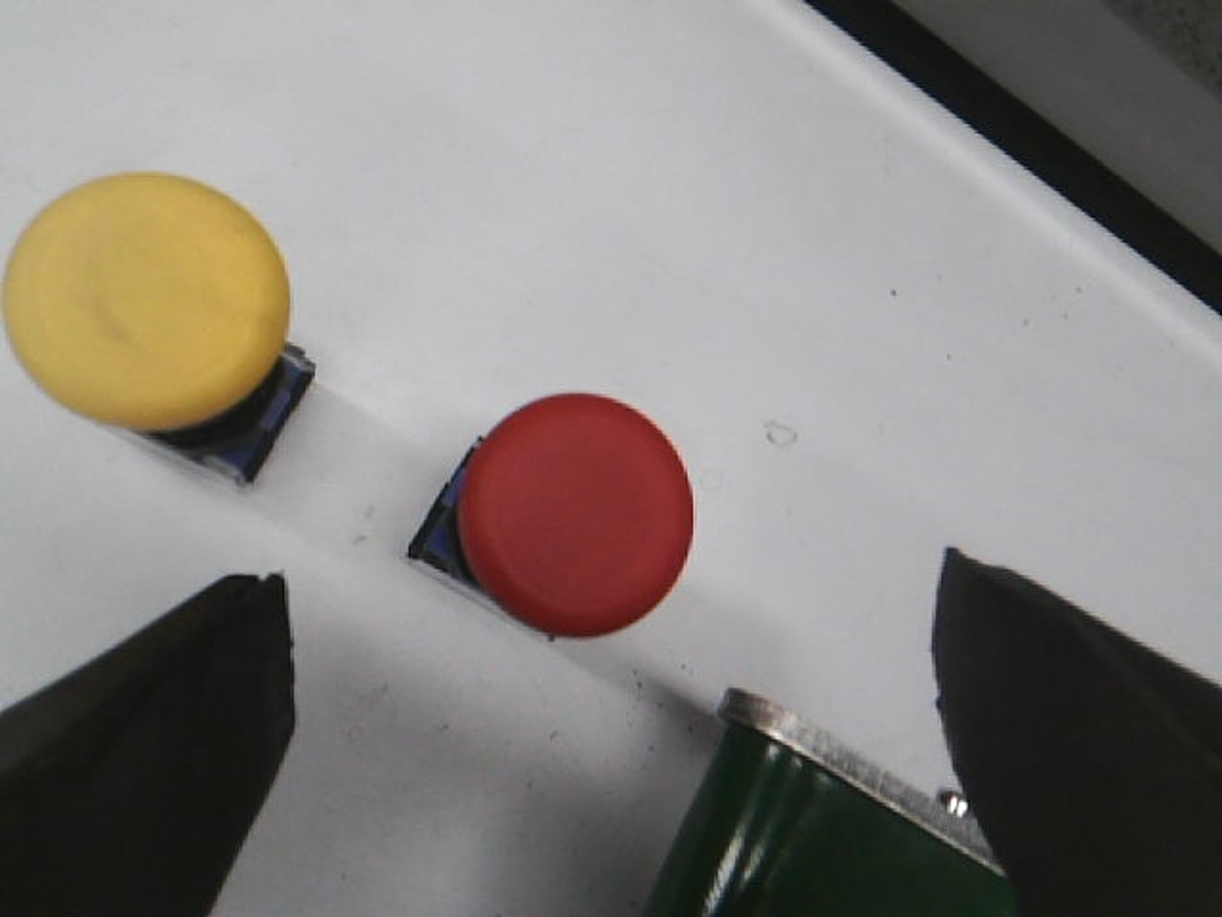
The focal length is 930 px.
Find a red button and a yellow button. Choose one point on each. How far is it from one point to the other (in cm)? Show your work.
Red button: pixel (575, 505), depth: about 14.8 cm
Yellow button: pixel (146, 287), depth: about 13.7 cm
Difference across the image: about 7.0 cm
Depth difference = 14.8 - 13.7 = 1.1 cm
Distance = sqrt(difference across the image^2 + depth difference^2) = sqrt(7.0^2 + 1.1^2) = 7.1 cm
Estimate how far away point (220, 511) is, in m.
0.202
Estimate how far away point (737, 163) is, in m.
0.258
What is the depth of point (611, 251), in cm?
24.2
